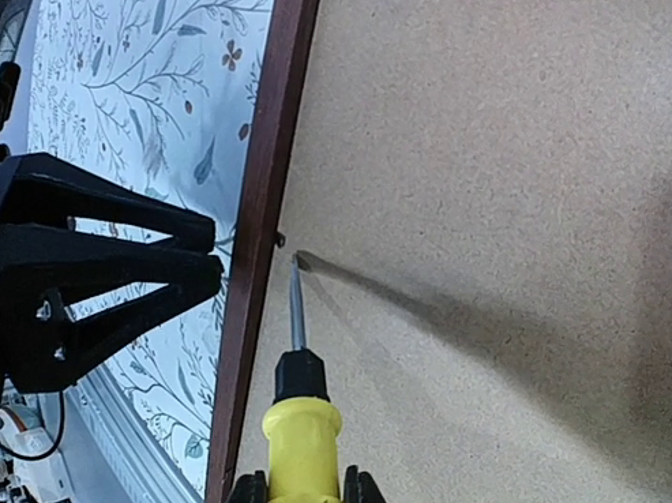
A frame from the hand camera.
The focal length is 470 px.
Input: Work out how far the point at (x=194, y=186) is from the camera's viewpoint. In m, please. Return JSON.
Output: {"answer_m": 0.220}
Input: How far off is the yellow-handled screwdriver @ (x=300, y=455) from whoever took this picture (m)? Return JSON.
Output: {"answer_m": 0.090}
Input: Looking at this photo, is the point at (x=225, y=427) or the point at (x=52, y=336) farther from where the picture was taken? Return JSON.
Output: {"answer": "point at (x=225, y=427)"}
